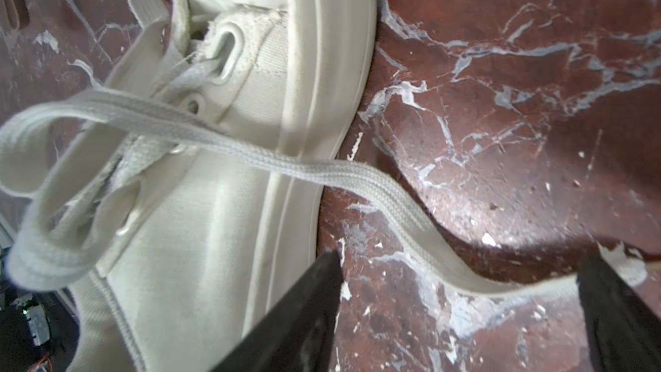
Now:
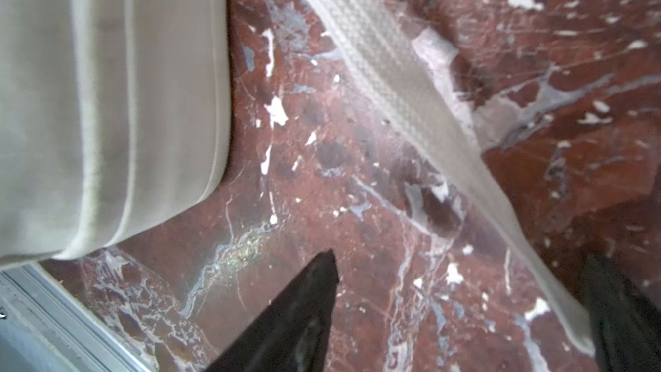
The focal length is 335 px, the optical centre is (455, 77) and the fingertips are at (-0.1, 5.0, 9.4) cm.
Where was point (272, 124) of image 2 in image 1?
[341, 299]
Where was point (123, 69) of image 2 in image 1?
[268, 283]
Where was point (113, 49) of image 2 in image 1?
[265, 275]
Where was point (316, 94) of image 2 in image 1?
[371, 281]
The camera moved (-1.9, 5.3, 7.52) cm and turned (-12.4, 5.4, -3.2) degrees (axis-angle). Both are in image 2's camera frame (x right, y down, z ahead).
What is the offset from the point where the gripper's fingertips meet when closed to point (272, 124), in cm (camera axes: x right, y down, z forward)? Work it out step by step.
Same point in image 1: (341, 299)
Lens distortion: small, but non-square pixels can throw off triangulation
Depth by eye ≈ 12.5 cm
Right of the camera = (x - centre x) * depth / focal length = (272 - 455) * 12.5 / 335 = -6.8 cm
Down from the camera = (y - centre y) * depth / focal length = (124 - 77) * 12.5 / 335 = 1.8 cm
Offset = (right, down, depth) - fingertips = (-6.8, 1.8, 12.5) - (-0.1, 5.0, 9.4) = (-6.7, -3.2, 3.1) cm
If I closed now, would that point be between the fingertips? no
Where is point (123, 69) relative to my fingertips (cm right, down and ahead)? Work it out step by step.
Same point in image 1: (268, 283)
Lens distortion: small, but non-square pixels can throw off triangulation
Depth by eye ≈ 8.9 cm
Right of the camera = (x - centre x) * depth / focal length = (123 - 455) * 8.9 / 335 = -8.8 cm
Down from the camera = (y - centre y) * depth / focal length = (69 - 77) * 8.9 / 335 = -0.2 cm
Offset = (right, down, depth) - fingertips = (-8.8, -0.2, 8.9) - (-0.1, 5.0, 9.4) = (-8.7, -5.2, -0.5) cm
If I closed now, would that point be between the fingertips? no
